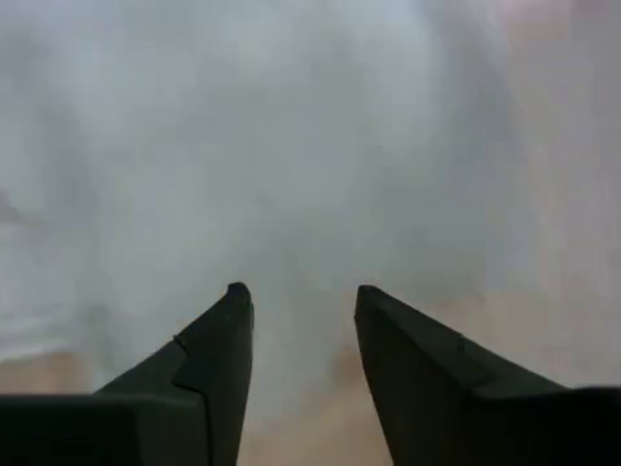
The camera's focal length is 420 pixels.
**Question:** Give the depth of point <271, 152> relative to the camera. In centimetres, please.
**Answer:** 24.5

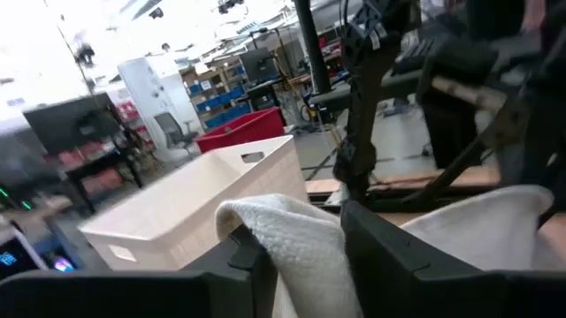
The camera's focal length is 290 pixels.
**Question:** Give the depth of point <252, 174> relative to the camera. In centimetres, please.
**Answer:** 50.0

